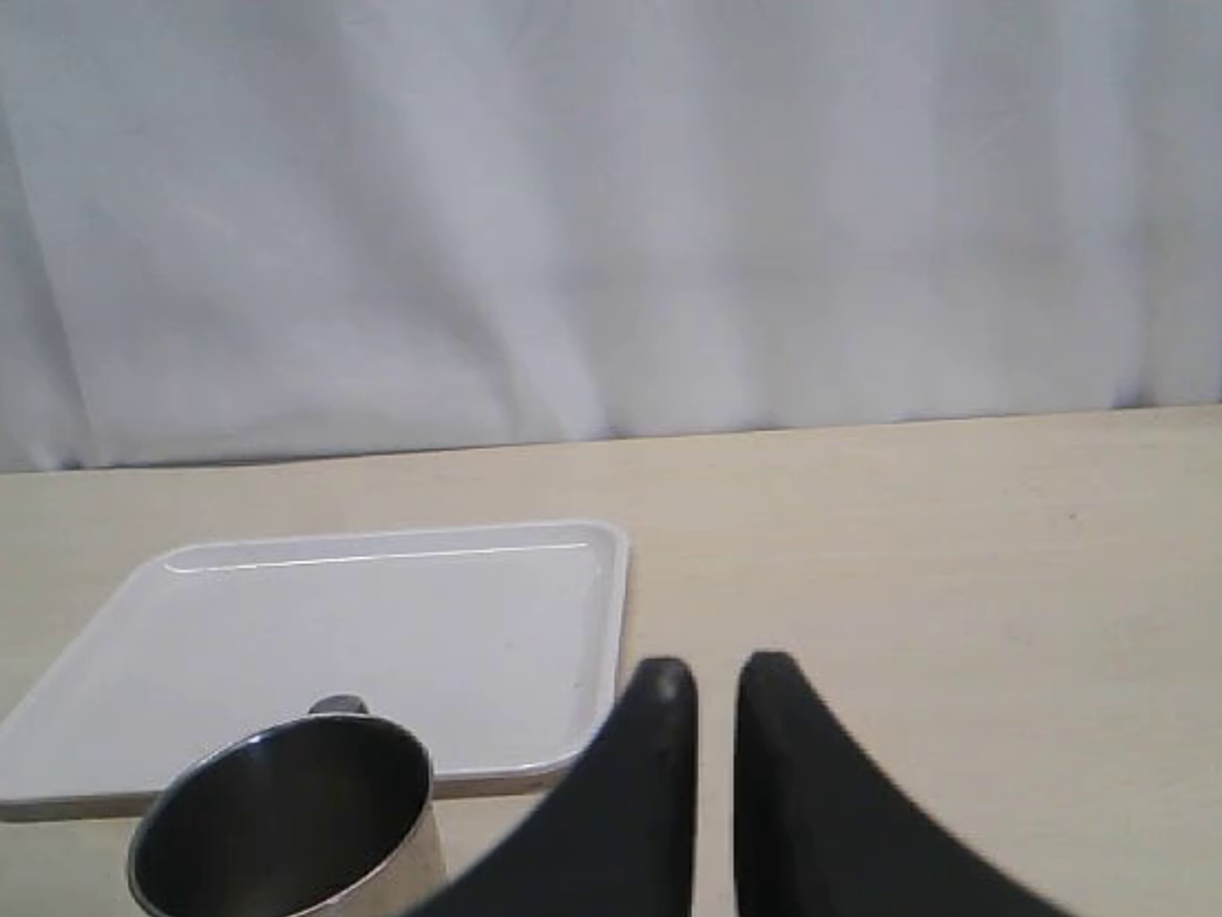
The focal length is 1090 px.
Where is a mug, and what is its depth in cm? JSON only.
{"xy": [295, 840], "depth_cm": 35.8}
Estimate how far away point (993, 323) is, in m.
0.696
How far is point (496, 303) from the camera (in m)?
0.692
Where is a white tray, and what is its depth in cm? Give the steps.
Position in the image: (476, 635)
Opposite edges: (43, 679), (617, 646)
Size in the image = sqrt((617 - 43)**2 + (679 - 646)**2) = 575 px
Physical size ~ 27.4 cm
Depth = focal length * physical size / size in the image = 1090 * 27.4 / 575 = 51.9 cm
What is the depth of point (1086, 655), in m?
0.493
